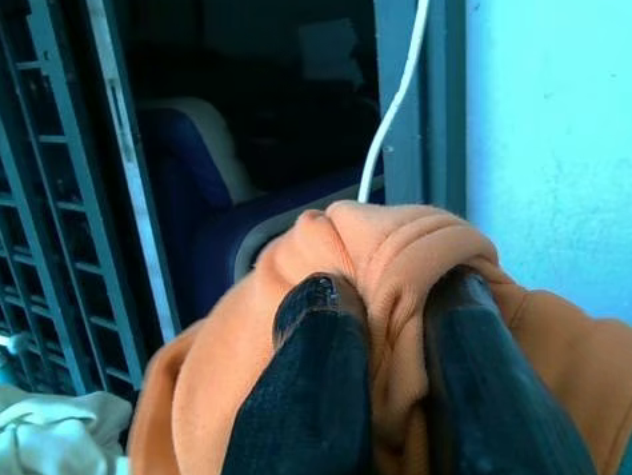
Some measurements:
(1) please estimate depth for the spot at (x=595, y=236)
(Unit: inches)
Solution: 23.3 inches.
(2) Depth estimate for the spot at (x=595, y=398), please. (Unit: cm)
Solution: 8.7 centimetres.
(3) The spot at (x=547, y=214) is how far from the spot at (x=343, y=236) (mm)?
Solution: 580 millimetres.
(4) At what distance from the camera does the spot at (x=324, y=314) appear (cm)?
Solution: 7.3 centimetres.
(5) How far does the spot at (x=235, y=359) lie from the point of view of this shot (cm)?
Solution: 11.3 centimetres.
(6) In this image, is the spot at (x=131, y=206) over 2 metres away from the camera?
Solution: Nope.
